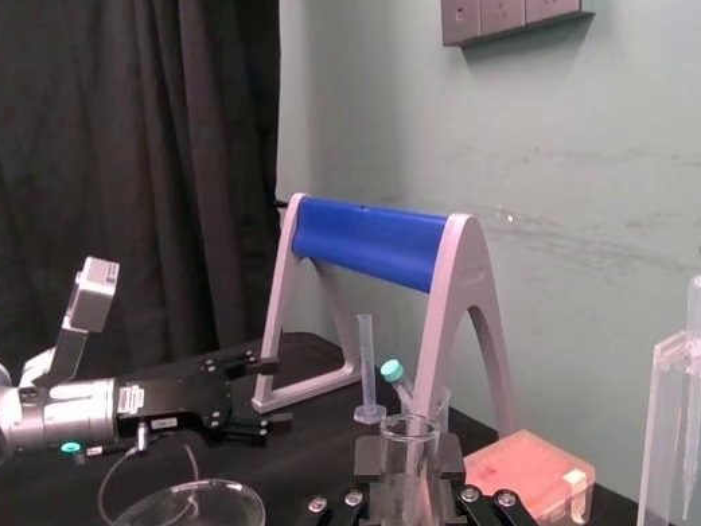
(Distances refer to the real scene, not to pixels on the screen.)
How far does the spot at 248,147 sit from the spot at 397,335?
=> 21.1 inches
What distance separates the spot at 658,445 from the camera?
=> 15.2 inches
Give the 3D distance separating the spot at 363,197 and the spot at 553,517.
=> 35.4 inches
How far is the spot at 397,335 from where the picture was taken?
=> 48.4 inches
